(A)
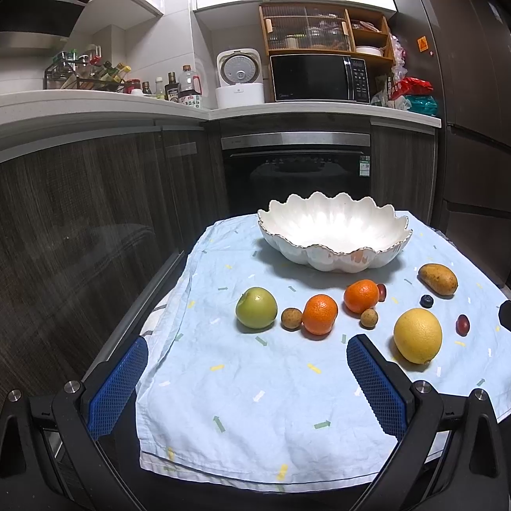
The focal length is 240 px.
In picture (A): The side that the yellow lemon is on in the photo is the right.
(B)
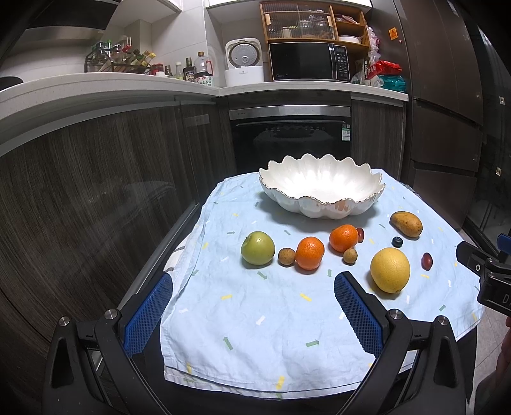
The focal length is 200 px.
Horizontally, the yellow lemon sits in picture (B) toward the right.
